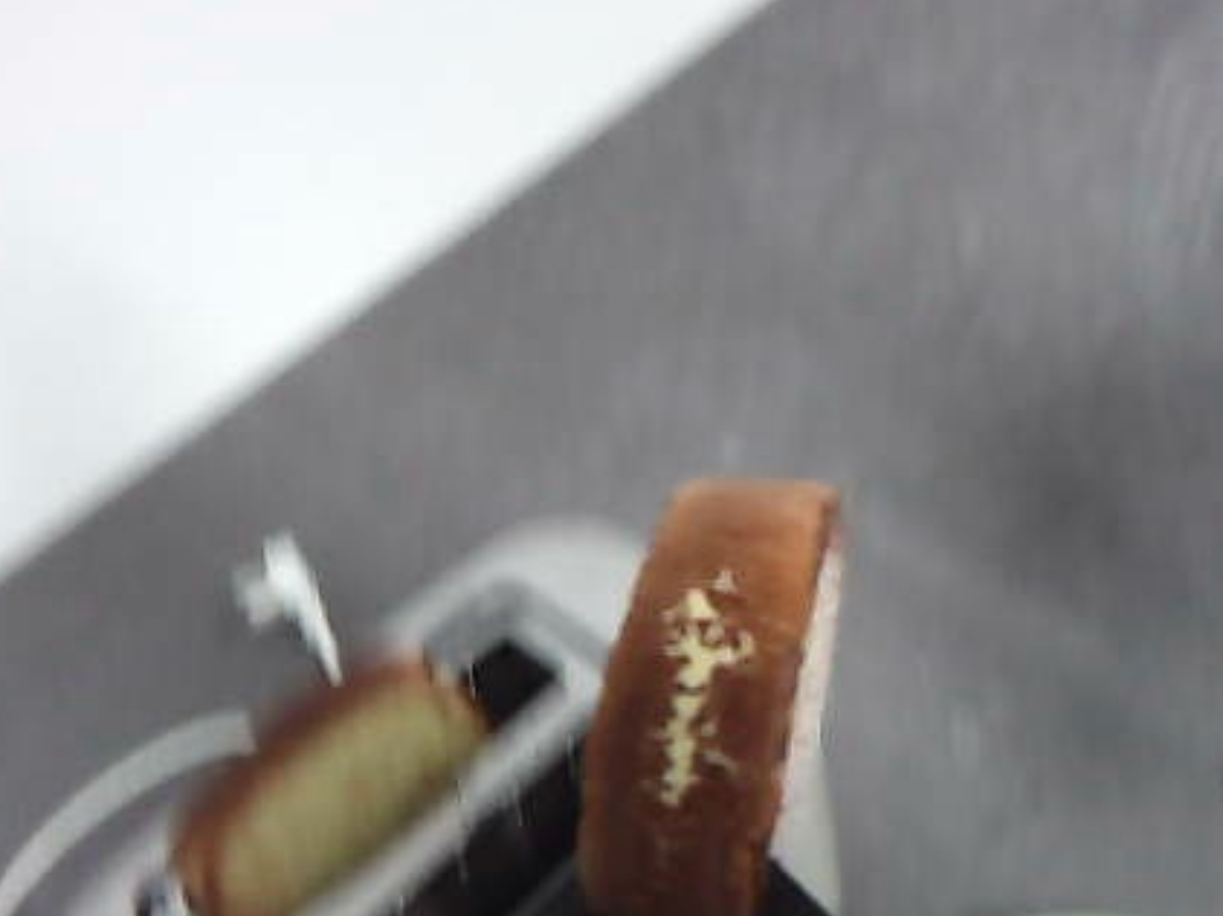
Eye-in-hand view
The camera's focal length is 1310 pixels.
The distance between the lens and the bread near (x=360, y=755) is 16.0 inches.
